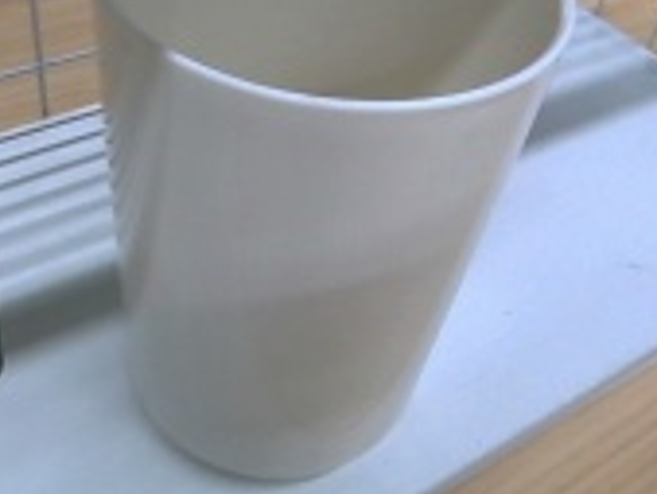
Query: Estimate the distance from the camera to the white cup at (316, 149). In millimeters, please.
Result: Roughly 106 mm from the viewpoint.
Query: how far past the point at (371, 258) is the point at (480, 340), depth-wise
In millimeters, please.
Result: I'd say 90 mm.
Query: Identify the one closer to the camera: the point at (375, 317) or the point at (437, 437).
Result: The point at (375, 317) is in front.
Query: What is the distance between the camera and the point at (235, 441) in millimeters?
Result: Estimated at 164 mm.
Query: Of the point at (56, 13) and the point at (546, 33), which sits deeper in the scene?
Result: The more distant is the point at (56, 13).
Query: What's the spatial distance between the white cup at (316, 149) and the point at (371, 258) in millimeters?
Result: Somewhere around 24 mm.
